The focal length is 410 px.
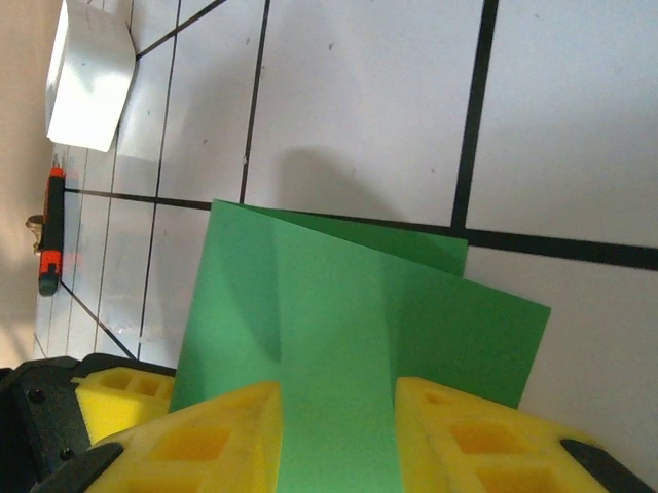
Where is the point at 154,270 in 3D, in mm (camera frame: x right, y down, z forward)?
(-102, 12, 237)

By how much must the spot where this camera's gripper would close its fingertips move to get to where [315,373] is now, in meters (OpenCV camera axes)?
(-0.006, -0.003, 0.011)

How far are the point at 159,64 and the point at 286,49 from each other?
14.3 cm

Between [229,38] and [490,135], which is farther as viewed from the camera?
[229,38]

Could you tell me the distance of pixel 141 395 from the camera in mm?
148

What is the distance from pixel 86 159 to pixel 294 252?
1.207 feet

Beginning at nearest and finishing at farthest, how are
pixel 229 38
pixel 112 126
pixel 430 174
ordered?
pixel 430 174, pixel 229 38, pixel 112 126

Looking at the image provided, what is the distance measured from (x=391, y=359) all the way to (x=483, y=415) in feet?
0.09

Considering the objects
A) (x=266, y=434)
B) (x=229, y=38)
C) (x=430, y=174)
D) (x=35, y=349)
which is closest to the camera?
(x=266, y=434)

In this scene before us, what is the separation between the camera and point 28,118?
56.8cm

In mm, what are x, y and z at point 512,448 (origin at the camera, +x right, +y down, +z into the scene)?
(30, 32, 66)

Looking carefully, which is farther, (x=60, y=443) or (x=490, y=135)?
(x=60, y=443)

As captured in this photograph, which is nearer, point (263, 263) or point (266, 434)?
point (266, 434)

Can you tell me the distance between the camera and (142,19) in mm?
286

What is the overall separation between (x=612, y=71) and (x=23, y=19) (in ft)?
2.40

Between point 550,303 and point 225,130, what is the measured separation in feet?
0.50

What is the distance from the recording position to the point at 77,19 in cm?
27.5

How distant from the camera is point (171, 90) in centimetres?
23.6

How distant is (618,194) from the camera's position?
2.83 inches

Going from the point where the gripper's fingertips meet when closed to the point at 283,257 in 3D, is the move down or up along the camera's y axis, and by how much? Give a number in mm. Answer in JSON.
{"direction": "up", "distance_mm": 33}

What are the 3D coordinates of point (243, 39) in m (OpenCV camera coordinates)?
(-0.037, -0.093, 0.176)

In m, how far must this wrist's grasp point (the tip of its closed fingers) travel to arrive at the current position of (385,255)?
0.04

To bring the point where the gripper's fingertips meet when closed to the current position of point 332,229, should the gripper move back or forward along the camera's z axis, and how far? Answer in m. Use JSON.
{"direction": "forward", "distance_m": 0.025}

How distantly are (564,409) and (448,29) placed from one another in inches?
3.52

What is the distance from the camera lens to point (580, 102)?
7.7 centimetres

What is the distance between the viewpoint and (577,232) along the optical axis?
0.08m

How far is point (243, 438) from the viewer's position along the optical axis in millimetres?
66
